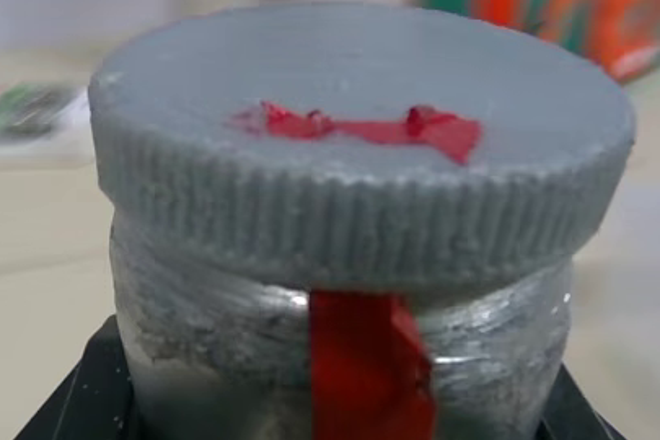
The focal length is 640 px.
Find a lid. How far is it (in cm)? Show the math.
Position in the image: (362, 136)
Edge pixels: (96, 146), (629, 146)
Span in pixels = 629 - 96 = 533 px
Actual span ≈ 4.7 cm
Depth = focal length * actual span / span in pixels = 640 * 4.7 / 533 = 5.6 cm
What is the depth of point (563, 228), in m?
0.05
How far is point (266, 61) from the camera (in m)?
0.07
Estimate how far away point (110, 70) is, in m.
0.06
